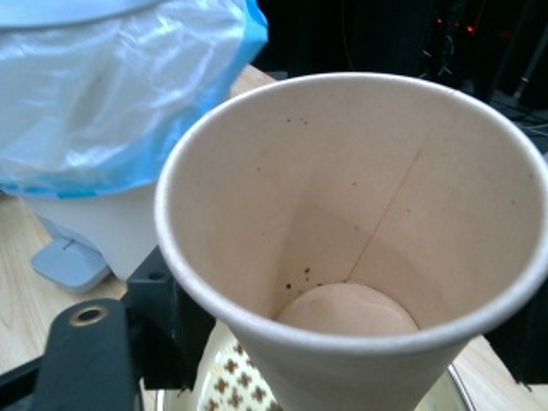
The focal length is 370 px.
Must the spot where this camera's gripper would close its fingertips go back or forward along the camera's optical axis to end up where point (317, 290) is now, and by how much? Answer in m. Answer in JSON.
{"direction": "forward", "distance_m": 0.048}

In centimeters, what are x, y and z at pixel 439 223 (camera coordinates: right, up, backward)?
(4.7, -0.5, -10.2)

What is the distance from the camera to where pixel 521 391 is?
0.287 meters

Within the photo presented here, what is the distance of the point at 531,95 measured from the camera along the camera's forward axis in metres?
1.766

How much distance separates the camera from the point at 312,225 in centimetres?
13.6

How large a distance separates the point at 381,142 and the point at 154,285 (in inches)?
2.76

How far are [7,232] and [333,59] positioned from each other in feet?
5.234

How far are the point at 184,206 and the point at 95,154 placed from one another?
19.5cm

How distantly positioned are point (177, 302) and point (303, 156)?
57 millimetres

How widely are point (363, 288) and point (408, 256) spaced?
0.119 ft

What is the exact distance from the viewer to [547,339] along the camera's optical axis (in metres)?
0.068

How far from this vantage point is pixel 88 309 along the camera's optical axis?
70 mm

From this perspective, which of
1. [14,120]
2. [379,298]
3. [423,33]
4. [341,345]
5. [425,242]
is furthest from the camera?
[423,33]

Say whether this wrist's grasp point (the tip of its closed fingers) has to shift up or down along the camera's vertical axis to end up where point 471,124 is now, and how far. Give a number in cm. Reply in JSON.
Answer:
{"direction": "up", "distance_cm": 2.7}

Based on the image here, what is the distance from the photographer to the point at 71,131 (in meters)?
0.232

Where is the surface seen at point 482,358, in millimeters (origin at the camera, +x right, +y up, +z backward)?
(181, -134, -306)

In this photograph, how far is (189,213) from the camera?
7.9 cm

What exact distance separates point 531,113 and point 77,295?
82.70 inches

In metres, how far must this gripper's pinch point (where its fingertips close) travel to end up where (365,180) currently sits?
0.021

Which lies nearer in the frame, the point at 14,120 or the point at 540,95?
the point at 14,120

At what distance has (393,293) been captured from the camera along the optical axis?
146 millimetres

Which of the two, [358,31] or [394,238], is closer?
[394,238]

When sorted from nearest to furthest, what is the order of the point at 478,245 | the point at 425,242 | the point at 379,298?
the point at 478,245 < the point at 425,242 < the point at 379,298

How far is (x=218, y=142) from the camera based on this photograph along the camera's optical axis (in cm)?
8.6

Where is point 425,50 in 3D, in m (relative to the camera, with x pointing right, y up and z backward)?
(0.704, 0.719, -1.660)

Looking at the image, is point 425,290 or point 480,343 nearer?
point 425,290

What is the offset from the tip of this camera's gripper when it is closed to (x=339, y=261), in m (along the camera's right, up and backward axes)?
(0.009, -0.015, -0.042)
